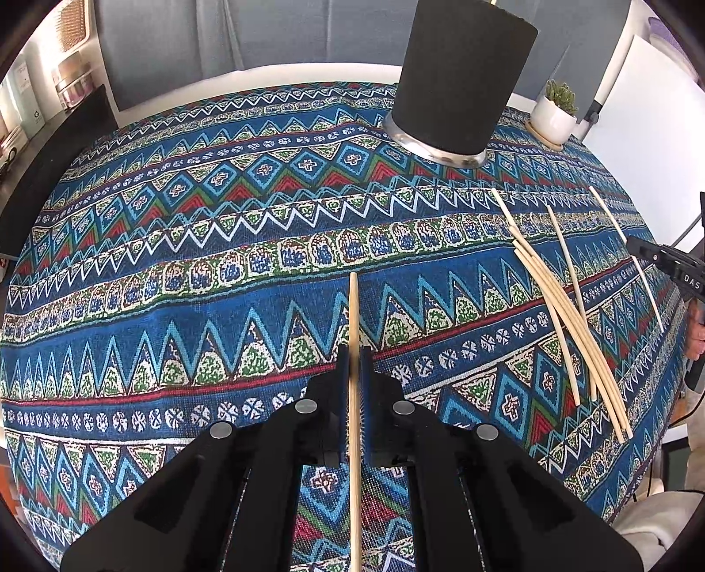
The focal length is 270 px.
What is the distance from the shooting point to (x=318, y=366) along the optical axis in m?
0.129

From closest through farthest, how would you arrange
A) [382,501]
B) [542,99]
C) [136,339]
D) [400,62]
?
[382,501] < [136,339] < [542,99] < [400,62]

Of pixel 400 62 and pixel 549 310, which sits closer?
pixel 549 310

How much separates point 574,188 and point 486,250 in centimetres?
24.9

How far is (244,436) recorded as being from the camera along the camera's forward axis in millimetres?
68

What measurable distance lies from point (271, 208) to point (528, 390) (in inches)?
8.02

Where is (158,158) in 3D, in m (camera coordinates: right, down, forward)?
(-0.191, -0.126, 0.196)

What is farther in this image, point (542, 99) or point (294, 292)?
point (542, 99)

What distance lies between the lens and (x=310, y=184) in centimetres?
18.8

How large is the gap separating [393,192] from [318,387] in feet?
0.501

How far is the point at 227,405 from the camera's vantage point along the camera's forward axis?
0.113m

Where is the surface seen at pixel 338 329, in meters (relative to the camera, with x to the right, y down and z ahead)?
(-0.007, 0.022, 0.139)

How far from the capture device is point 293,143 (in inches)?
8.44

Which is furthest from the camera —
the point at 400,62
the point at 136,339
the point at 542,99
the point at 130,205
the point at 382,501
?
the point at 400,62

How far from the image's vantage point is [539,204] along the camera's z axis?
22.0 centimetres

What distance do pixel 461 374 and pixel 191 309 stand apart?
153 mm

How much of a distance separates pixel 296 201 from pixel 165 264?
0.321 ft

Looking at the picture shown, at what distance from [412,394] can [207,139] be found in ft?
0.909

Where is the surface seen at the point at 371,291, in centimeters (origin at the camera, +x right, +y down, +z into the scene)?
(1.1, 0.3, 15.3)

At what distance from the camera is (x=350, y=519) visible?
0.093 m

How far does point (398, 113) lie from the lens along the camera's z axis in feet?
0.731

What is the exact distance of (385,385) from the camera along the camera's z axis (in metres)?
0.092

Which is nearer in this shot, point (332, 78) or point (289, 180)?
point (289, 180)
